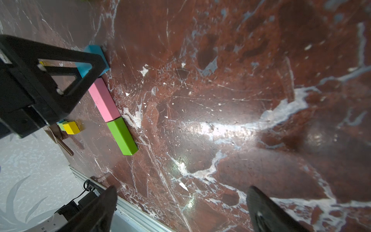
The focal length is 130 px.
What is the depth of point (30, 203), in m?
0.578
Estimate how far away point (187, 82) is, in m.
0.125
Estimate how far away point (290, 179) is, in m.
0.110
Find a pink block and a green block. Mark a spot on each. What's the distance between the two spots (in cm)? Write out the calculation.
Pink block: pixel (103, 101), depth ≈ 19.4 cm
Green block: pixel (122, 137), depth ≈ 20.6 cm
Difference across the image ≈ 5.6 cm
Depth difference = 20.6 - 19.4 = 1.2 cm
Straight-line distance = sqrt(difference across the image^2 + depth difference^2) = sqrt(5.6^2 + 1.2^2) = 5.7 cm
